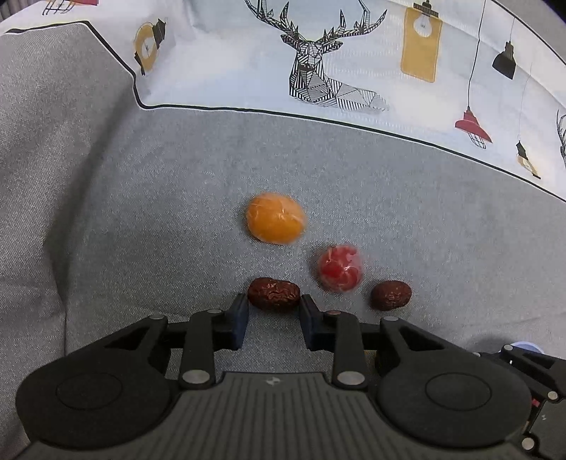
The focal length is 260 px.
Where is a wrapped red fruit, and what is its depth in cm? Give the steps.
Location: (340, 268)
Edges: (338, 245), (341, 291)
Apparent size = √((341 − 338)² + (291 − 245)²) = 46 px
Physical size ≈ 3.1 cm
Distance from the camera = focal length × physical size / apparent size = 260 × 3.1 / 46 = 17.5 cm
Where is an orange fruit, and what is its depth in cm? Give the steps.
Location: (275, 223)
Edges: (245, 212), (306, 225)
Apparent size = √((306 − 245)² + (225 − 212)²) = 62 px
Physical size ≈ 4.4 cm
Distance from the camera = focal length × physical size / apparent size = 260 × 4.4 / 62 = 18.5 cm
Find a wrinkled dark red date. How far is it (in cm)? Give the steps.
Location: (273, 294)
Edges: (270, 311), (276, 279)
Apparent size = √((276 − 270)² + (311 − 279)²) = 33 px
Physical size ≈ 1.9 cm
Distance from the camera = focal length × physical size / apparent size = 260 × 1.9 / 33 = 15.0 cm
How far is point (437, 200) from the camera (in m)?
0.23
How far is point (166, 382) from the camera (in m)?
0.06
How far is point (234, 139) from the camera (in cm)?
23.3
